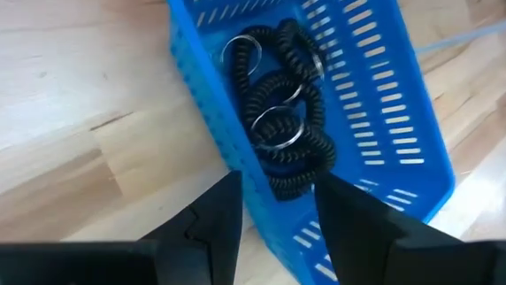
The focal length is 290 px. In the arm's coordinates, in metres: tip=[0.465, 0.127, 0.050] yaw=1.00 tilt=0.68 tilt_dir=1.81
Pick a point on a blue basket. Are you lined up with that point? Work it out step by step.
Blue basket: pixel (396, 103)
Where the gripper would land if lowered straight down: (226, 177)
Offset right in the picture ≈ 0.087 m
Offset up in the picture ≈ 0.043 m
Picture right, in the arm's axes = (cos(yaw), sin(yaw)) = (cos(1.00), sin(1.00)) = (0.540, 0.841)
Picture up, in the arm's axes = (-sin(yaw), cos(yaw)) = (-0.841, 0.540)
Move = offset right × picture right + offset up × picture up = 0.087 × (0.540, 0.841) + 0.043 × (-0.841, 0.540) = (0.011, 0.096) m
Goal = tip + move = (0.465, 0.127) + (0.011, 0.096) = (0.476, 0.223) m
Distance to move = √(0.011² + 0.096²) = 0.097 m
Lined up (within 0.02 m)? 0.097 ≥ 0.02, so no
